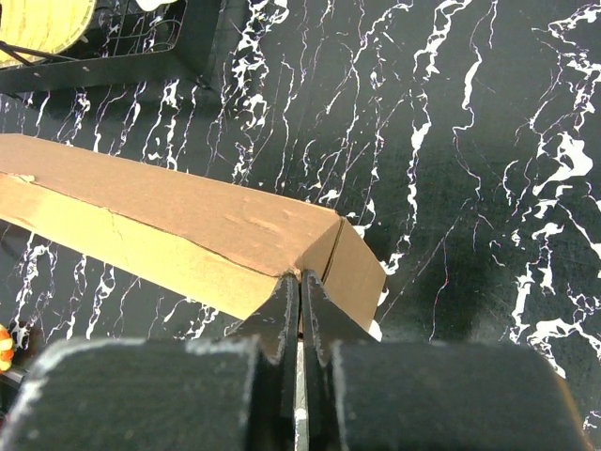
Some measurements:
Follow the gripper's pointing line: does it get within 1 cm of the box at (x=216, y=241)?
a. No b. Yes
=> a. No
